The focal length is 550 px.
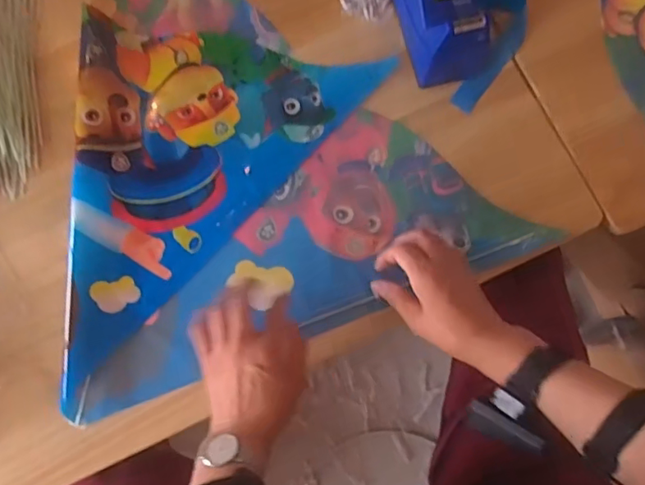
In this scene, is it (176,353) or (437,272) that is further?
(176,353)

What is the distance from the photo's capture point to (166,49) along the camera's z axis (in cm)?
66.4

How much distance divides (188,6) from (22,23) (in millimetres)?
195

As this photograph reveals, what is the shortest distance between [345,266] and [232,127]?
0.687 ft

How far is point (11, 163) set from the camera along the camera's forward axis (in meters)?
0.623

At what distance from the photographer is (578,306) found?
1160mm

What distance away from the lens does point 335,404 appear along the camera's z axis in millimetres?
1090

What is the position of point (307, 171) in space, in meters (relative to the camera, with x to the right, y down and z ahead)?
(-0.018, -0.079, 0.629)

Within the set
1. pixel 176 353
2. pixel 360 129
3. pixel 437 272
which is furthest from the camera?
pixel 360 129

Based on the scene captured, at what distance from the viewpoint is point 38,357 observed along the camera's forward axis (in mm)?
572

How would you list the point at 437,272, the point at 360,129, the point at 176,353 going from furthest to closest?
the point at 360,129
the point at 176,353
the point at 437,272

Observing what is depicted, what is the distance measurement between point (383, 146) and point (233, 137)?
173 mm

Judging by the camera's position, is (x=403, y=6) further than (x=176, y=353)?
Yes

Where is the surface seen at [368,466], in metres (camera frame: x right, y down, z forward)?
(0.089, 0.446, 1.060)

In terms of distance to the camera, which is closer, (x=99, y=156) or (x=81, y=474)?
(x=81, y=474)

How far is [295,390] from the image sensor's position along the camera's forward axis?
1.672 feet

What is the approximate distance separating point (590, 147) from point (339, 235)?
306 mm

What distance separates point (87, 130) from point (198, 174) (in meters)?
0.129

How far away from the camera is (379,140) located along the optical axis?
0.634m

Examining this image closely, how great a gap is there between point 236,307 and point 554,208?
0.388 m

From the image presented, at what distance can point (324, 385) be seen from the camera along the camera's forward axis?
109.7 cm

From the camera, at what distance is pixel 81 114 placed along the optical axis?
0.616m

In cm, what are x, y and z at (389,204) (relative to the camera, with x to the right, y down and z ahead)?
(7.4, -4.1, 62.1)
